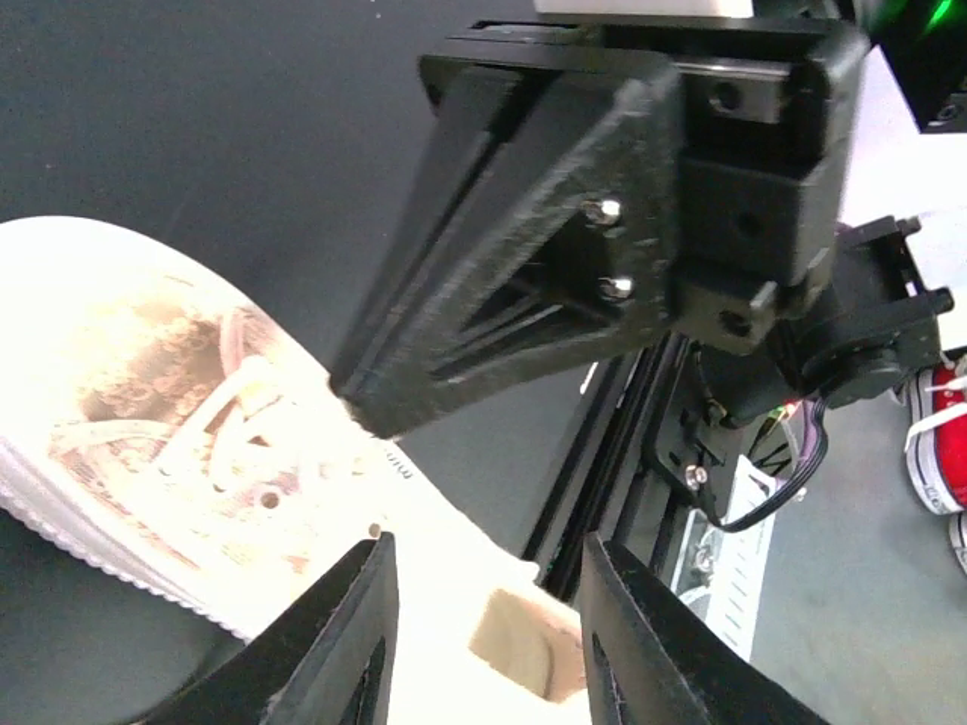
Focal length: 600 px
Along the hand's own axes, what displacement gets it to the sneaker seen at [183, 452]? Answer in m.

0.088 meters left, then 0.024 meters down, then 0.069 meters forward

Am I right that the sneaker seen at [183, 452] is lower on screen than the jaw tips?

No

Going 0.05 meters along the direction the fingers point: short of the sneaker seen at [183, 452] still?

Yes

